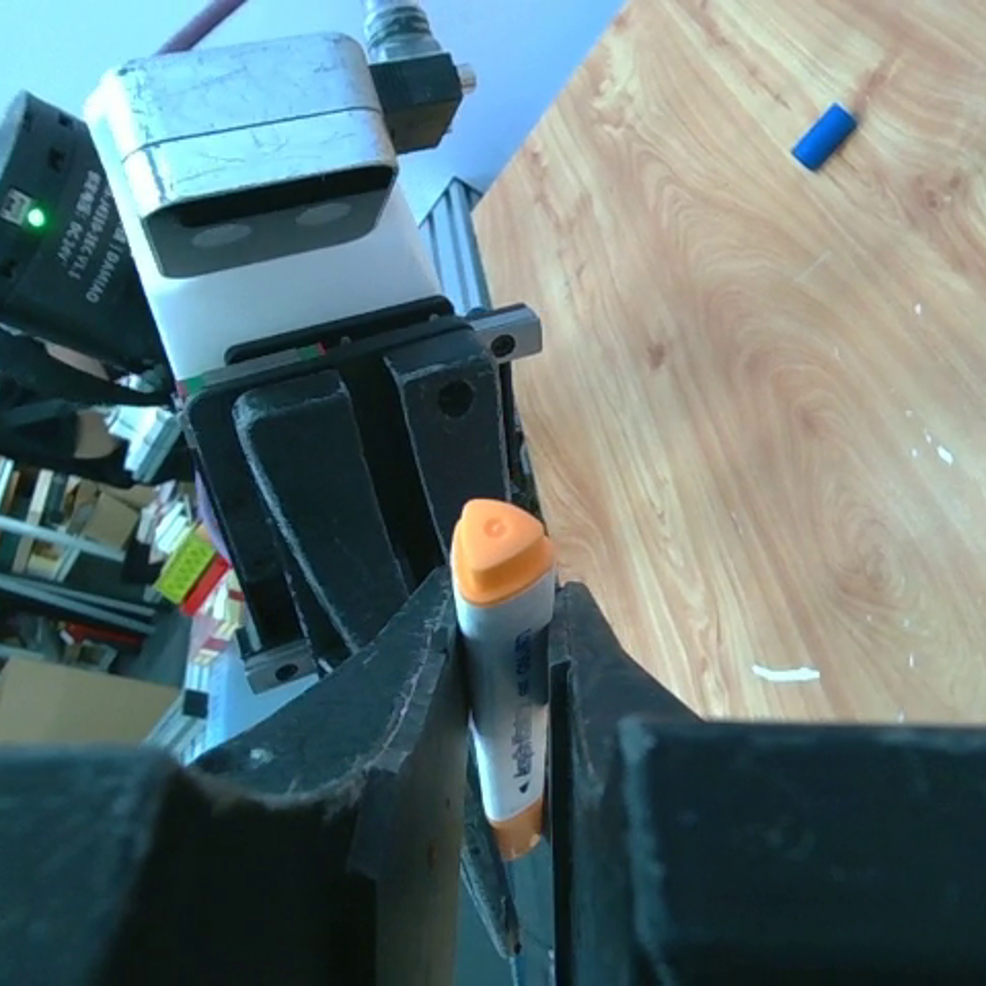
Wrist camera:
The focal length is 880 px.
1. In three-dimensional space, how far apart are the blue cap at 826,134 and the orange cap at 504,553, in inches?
15.6 in
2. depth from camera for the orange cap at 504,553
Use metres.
0.110 m
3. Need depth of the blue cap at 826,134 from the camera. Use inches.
17.0 in
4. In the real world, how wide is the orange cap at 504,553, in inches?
0.5 in
